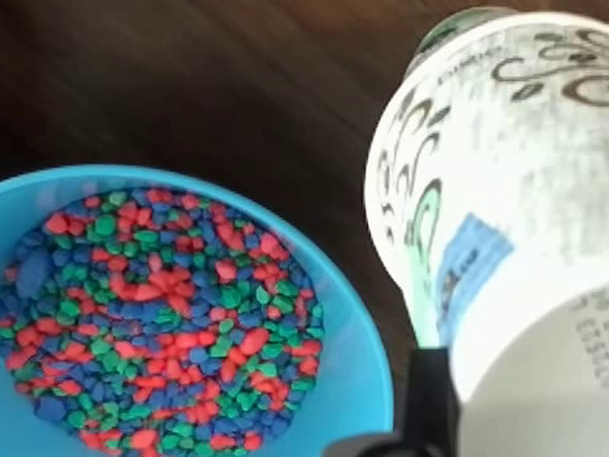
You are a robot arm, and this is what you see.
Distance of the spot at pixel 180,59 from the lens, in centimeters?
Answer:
35.6 centimeters.
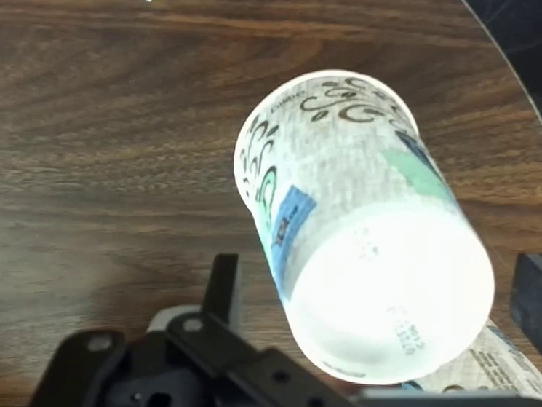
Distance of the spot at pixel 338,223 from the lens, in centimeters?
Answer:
14.3 centimeters.
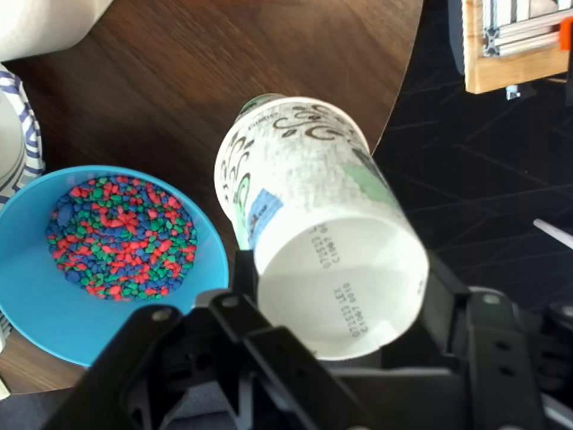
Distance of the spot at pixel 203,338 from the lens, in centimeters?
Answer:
11.4 centimeters.
